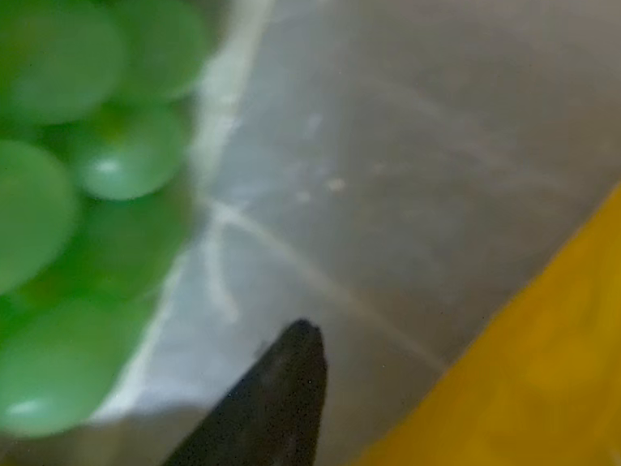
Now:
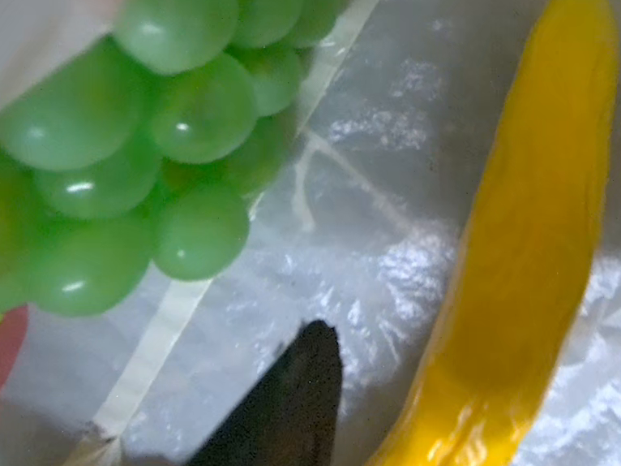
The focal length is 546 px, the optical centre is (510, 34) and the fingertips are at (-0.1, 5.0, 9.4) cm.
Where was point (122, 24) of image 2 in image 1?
out of view
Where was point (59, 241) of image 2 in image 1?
out of view
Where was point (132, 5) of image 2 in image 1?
out of view
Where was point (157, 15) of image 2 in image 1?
out of view
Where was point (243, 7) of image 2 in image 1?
[8, 75]
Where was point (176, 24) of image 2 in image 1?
out of view
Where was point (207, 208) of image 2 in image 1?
[65, 336]
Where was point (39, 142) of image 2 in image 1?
out of view
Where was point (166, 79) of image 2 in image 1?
out of view
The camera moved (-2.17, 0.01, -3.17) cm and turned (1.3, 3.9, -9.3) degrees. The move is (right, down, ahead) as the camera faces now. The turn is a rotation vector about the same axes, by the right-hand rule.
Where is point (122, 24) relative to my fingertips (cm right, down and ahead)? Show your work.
Match in image 1: out of view, so can't triangulate
Depth: about 8.1 cm
Right of the camera = (x - centre x) * depth / focal length = (122 - 510) * 8.1 / 546 = -5.8 cm
Down from the camera = (y - centre y) * depth / focal length = (24 - 34) * 8.1 / 546 = -0.1 cm
From the fingertips = (right, down, depth) - fingertips = (-5.8, -0.1, 8.1) - (-0.1, 5.0, 9.4) = (-5.7, -5.1, -1.3) cm
Between the fingers? no
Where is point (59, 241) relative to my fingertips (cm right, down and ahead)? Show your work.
Match in image 1: out of view, so can't triangulate
Depth: about 9.3 cm
Right of the camera: about -7.7 cm
Down from the camera: about 3.3 cm
From the fingertips = (right, down, depth) - fingertips = (-7.7, 3.3, 9.3) - (-0.1, 5.0, 9.4) = (-7.6, -1.7, -0.1) cm
Between the fingers? no
